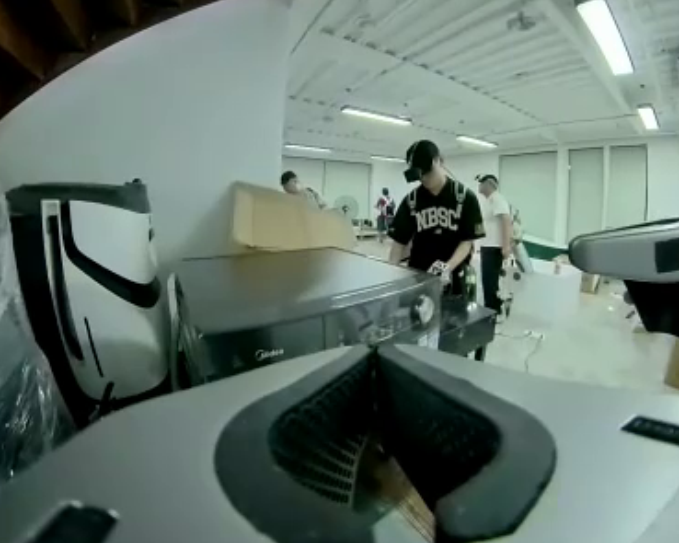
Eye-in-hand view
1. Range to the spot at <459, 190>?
approx. 1.36 metres
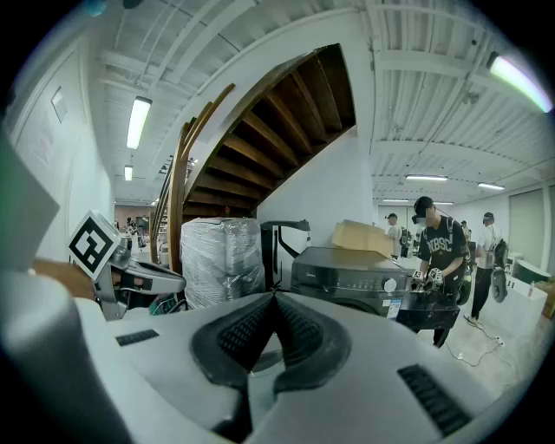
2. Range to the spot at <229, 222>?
approx. 0.89 metres
